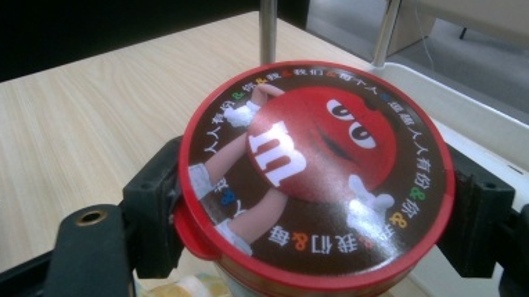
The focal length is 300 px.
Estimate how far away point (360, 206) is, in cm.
6.8
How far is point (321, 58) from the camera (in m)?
0.509
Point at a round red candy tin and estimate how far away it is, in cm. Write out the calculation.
Position in the image: (317, 176)
Edge pixels: (180, 178), (453, 178)
Size in the image = 453 - 180 = 273 px
Physical size: about 6.7 cm
Depth = focal length * physical size / size in the image = 300 * 6.7 / 273 = 7.4 cm
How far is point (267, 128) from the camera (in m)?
0.081
